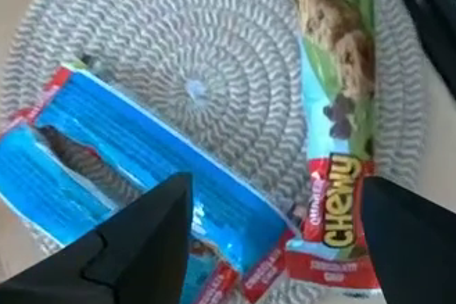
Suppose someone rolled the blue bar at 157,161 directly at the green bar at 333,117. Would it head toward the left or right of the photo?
Right.

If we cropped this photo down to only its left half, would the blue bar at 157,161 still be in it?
Yes.

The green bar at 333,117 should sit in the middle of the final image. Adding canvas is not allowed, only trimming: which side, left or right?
Left.

